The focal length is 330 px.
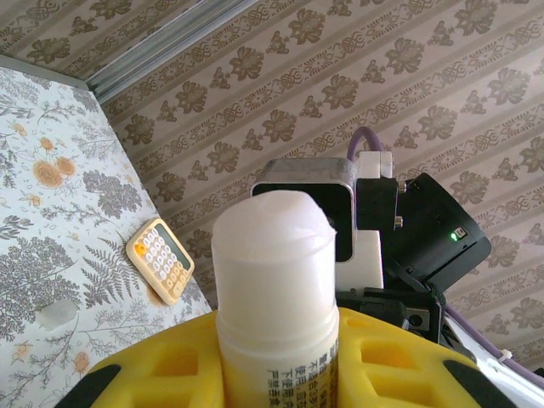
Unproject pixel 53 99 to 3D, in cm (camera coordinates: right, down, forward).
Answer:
(-36.0, -17.0, 53.1)

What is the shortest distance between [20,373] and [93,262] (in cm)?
16.5

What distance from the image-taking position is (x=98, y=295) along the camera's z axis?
1.422 feet

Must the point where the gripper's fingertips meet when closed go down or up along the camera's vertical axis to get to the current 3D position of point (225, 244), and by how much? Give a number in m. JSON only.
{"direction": "up", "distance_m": 0.028}

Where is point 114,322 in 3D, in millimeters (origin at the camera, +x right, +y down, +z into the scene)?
(-213, 157, 436)

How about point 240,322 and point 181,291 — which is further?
point 181,291

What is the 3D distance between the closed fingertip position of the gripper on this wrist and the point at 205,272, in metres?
0.678

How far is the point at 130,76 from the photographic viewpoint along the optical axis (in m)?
0.693

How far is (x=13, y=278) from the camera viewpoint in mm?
344

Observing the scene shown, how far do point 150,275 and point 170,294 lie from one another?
0.155 ft

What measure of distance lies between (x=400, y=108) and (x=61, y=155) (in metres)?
0.593

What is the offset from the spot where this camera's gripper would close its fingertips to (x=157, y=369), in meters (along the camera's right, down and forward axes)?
(-0.027, 0.000, -0.024)

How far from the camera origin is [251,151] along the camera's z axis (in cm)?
68.9

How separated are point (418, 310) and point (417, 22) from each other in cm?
63.3

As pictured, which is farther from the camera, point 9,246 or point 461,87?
point 461,87

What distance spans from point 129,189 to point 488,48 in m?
0.711

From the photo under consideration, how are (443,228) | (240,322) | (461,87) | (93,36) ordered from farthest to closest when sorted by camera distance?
(461,87) → (93,36) → (443,228) → (240,322)

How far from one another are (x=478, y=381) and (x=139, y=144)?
0.759 metres

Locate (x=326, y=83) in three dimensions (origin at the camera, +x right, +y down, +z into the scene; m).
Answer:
(0.102, -0.238, 0.649)

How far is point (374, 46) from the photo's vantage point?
0.628 meters

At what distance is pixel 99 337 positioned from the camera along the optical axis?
40.6cm

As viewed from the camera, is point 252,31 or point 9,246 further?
point 252,31

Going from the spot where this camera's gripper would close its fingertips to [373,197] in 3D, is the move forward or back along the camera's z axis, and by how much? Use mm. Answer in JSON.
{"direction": "forward", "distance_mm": 45}

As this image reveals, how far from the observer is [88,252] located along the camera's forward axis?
452mm

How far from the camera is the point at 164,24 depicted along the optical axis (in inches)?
25.15

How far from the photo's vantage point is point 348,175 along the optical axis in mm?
132

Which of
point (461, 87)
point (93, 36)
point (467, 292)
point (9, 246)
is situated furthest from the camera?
point (467, 292)
